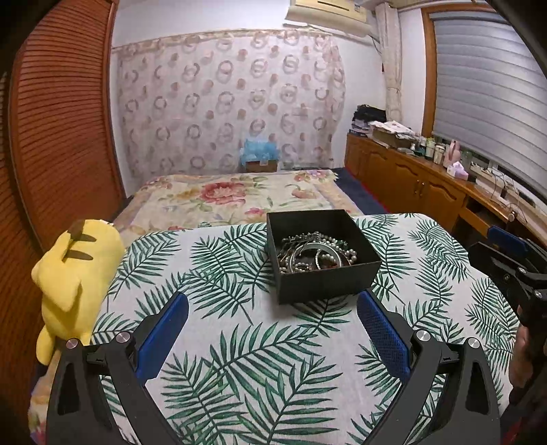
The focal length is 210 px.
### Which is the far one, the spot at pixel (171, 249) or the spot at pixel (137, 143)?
the spot at pixel (137, 143)

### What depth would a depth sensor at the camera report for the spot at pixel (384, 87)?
5.6 ft

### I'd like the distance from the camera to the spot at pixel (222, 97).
5.4 ft

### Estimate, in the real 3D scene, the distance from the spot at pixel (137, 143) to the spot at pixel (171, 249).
6.7 ft

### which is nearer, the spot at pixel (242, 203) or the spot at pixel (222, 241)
the spot at pixel (222, 241)

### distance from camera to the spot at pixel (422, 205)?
4.1 ft

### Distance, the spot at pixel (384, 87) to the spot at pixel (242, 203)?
7.1 ft

